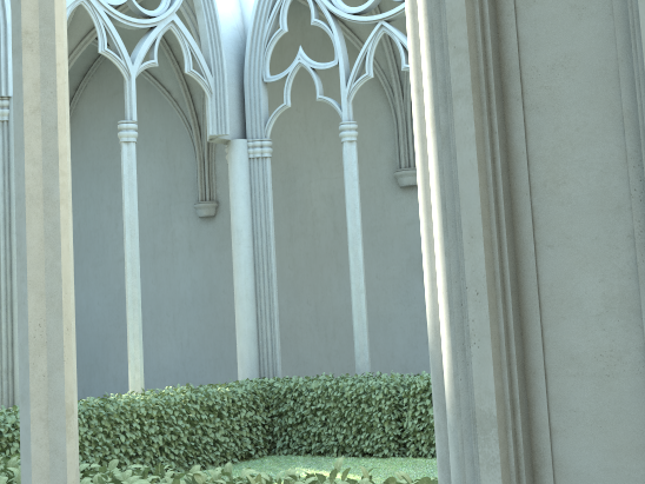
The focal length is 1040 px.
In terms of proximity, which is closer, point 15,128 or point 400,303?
point 15,128

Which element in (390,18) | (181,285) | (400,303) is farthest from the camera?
(181,285)

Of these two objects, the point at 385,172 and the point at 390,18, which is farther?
the point at 385,172

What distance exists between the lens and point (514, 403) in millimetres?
2100

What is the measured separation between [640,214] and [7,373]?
951 cm

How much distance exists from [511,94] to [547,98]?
0.27 feet

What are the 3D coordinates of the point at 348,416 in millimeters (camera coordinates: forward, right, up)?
(11666, 296, -1929)

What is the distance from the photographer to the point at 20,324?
3.39 m

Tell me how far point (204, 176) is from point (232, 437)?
9177 mm

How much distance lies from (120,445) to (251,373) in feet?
10.5

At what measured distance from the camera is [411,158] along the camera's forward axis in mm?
17303

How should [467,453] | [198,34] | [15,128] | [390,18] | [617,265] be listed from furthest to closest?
[198,34]
[390,18]
[15,128]
[467,453]
[617,265]

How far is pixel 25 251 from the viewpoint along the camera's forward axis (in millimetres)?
3389

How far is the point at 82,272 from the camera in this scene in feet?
73.1

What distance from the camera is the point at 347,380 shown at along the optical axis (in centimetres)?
1223

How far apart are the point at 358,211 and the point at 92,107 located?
11002 millimetres

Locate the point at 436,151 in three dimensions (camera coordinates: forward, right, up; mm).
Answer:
(2403, 263, 210)

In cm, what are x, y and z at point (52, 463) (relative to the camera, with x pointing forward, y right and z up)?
(335, -85, -70)

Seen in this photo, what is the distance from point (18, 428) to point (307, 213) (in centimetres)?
974

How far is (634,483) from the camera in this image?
1.99 m

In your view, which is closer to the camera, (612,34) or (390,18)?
(612,34)

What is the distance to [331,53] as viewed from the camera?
1855cm

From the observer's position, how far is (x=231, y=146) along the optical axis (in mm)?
13881
